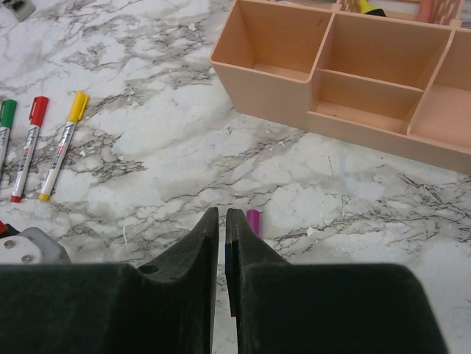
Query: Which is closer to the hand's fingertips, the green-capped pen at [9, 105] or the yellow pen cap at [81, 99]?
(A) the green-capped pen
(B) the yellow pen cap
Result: B
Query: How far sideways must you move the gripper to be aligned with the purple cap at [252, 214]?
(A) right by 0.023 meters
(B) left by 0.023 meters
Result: A
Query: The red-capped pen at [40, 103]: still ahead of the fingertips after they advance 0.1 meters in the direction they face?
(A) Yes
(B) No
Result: A
